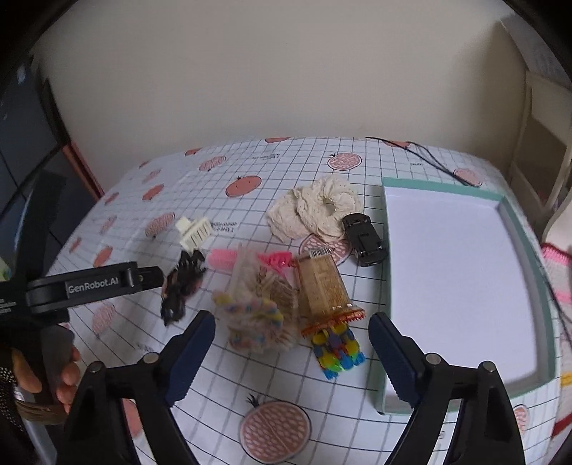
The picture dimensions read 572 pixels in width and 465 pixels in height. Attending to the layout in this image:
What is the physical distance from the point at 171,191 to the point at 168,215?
0.353 feet

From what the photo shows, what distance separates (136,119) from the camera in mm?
593

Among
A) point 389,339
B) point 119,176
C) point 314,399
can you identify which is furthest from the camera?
point 119,176

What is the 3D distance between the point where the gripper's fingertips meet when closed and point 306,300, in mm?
70

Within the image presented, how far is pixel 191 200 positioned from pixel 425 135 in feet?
1.84

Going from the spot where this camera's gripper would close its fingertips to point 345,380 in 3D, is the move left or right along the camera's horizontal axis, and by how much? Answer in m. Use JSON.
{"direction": "right", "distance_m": 0.049}

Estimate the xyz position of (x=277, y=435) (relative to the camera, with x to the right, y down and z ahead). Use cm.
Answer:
(-1.1, 16.4, 14.7)

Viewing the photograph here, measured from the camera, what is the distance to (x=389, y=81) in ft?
1.13

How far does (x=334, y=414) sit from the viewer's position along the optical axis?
0.501 feet

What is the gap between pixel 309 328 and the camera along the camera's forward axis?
18.0 cm

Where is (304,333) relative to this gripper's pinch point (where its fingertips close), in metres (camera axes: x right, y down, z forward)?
(0.011, 0.033, 0.050)

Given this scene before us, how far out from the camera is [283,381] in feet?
0.59

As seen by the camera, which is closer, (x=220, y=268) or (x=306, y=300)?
(x=306, y=300)

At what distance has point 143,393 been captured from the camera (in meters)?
0.05

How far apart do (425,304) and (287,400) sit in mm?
167

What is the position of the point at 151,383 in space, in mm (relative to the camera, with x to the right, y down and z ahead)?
(-47, 44, 54)

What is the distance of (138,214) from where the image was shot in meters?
0.43

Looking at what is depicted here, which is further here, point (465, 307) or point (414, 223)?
point (414, 223)

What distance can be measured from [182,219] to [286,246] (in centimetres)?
17.3

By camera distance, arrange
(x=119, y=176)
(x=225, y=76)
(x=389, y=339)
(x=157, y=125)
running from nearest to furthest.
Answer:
(x=389, y=339), (x=225, y=76), (x=157, y=125), (x=119, y=176)

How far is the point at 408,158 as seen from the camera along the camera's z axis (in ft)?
1.21

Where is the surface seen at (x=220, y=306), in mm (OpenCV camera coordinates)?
(-53, 41, 157)

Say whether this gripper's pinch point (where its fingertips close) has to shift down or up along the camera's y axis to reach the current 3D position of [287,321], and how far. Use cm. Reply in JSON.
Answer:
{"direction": "down", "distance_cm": 2.4}

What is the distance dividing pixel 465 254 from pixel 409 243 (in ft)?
0.27

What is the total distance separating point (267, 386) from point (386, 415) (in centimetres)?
11.4

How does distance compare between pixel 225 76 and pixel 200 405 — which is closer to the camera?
pixel 200 405

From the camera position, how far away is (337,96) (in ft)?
1.36
